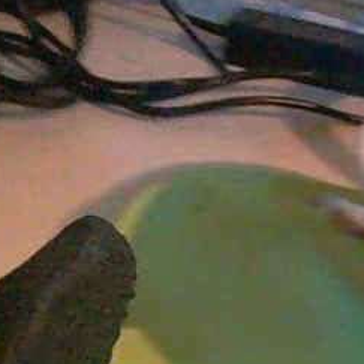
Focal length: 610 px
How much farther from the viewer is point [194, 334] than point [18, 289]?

11.7 cm

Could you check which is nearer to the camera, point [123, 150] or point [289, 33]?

point [123, 150]

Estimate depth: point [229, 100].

37.4 cm

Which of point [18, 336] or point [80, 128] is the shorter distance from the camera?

point [18, 336]

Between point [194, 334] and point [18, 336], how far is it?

13.3 cm

